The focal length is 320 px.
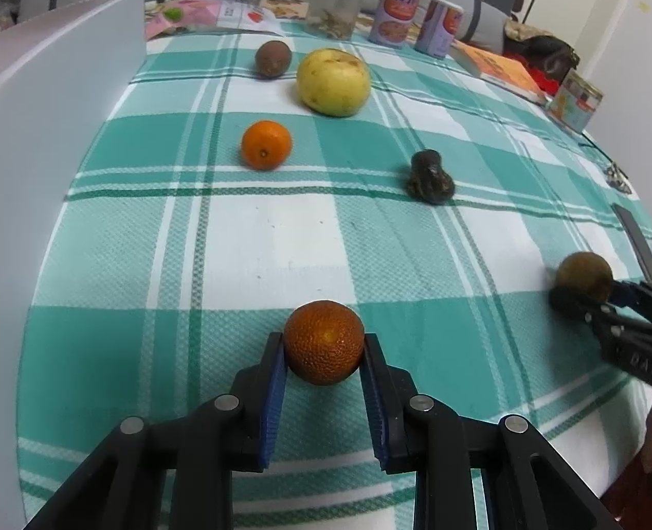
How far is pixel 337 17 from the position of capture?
0.40 m

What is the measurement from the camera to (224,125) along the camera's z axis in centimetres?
22.4

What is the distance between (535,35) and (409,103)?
1396mm

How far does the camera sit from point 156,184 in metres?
0.18

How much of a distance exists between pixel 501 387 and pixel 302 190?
168mm

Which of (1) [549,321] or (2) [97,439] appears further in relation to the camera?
(1) [549,321]

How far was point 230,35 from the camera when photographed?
0.36 metres

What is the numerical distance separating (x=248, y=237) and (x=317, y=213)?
4.5 cm

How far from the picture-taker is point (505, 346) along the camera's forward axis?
16.1cm

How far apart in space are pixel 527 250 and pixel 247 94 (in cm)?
27.7

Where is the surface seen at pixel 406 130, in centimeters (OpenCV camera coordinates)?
(7.5, -12.4, 27.1)

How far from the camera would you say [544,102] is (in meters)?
0.50

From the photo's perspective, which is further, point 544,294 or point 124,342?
point 544,294

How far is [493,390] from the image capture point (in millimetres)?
144

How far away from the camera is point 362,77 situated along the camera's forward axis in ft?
0.76

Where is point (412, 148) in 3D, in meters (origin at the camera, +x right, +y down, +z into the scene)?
(0.075, -0.100, 0.254)

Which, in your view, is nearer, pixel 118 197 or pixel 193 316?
pixel 193 316

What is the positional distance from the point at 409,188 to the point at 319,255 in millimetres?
92

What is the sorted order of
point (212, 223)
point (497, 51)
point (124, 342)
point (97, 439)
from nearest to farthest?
point (97, 439), point (124, 342), point (212, 223), point (497, 51)

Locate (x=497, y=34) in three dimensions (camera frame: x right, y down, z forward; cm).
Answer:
(81.0, -107.3, 102.9)

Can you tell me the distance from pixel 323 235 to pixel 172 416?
123 mm

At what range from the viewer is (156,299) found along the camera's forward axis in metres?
0.14

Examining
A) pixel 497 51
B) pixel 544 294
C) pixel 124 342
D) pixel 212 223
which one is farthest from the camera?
pixel 497 51
